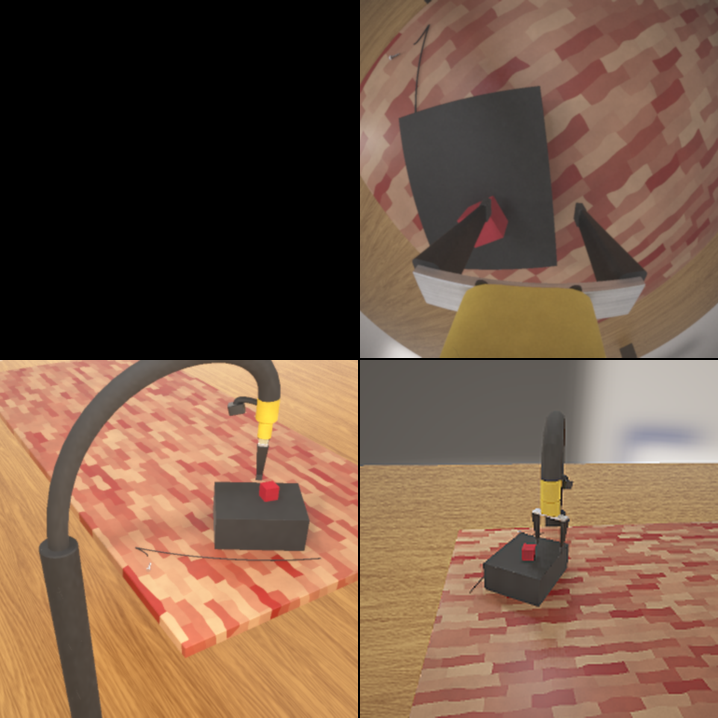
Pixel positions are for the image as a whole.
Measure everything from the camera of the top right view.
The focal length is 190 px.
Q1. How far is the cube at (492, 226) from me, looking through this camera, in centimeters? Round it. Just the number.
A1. 16

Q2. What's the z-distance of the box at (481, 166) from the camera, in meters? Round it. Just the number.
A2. 0.18

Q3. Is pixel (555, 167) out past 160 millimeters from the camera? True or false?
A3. True

